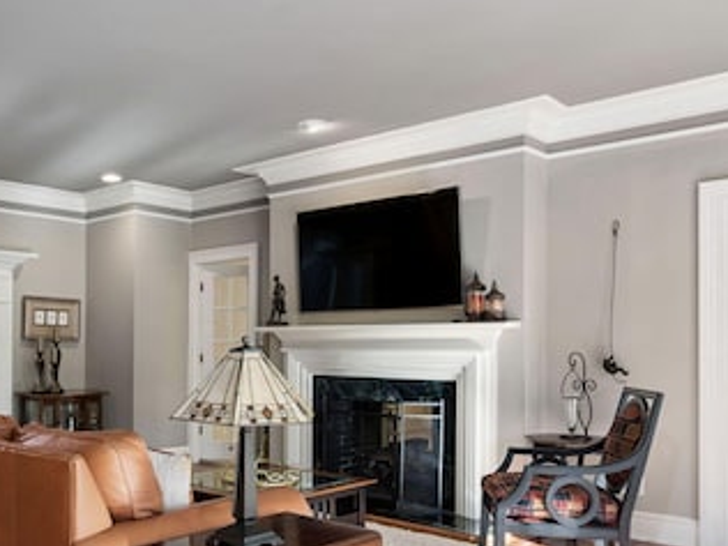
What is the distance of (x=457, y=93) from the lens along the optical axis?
4.46 meters

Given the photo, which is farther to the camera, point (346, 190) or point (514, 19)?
point (346, 190)

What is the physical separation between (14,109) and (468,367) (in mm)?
3043

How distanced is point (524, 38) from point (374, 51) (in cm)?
65

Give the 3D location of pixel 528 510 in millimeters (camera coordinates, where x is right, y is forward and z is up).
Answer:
(686, 3409, -1013)

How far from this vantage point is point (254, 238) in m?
6.38

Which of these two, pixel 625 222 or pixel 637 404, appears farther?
pixel 625 222

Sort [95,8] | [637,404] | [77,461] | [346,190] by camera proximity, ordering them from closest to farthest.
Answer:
[77,461] < [95,8] < [637,404] < [346,190]

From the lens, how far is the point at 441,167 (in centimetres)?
511

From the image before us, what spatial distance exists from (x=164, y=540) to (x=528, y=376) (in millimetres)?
3034

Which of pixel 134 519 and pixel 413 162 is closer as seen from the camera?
pixel 134 519

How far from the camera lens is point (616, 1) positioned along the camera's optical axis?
135 inches

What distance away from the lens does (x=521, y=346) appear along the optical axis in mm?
4689

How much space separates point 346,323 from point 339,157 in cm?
112

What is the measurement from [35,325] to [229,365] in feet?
15.6

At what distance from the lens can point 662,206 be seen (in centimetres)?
465

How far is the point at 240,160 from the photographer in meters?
5.68

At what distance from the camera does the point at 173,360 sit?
21.4ft

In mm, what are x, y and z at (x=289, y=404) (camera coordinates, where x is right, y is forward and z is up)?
(-203, 2087, -354)

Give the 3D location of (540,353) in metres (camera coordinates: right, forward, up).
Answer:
(1.01, 4.86, -0.49)

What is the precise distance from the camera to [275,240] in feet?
19.2

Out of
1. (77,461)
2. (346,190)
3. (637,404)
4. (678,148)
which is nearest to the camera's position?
(77,461)

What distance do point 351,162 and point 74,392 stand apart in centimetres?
303
